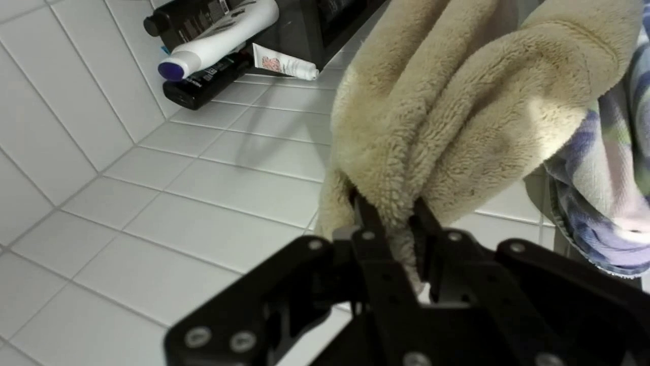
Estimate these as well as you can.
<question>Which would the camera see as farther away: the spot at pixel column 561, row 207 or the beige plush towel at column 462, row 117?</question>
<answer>the spot at pixel column 561, row 207</answer>
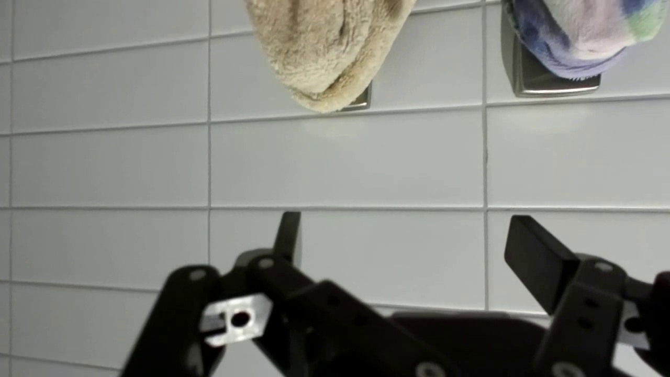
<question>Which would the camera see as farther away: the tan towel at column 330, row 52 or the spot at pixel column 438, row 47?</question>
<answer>the spot at pixel column 438, row 47</answer>
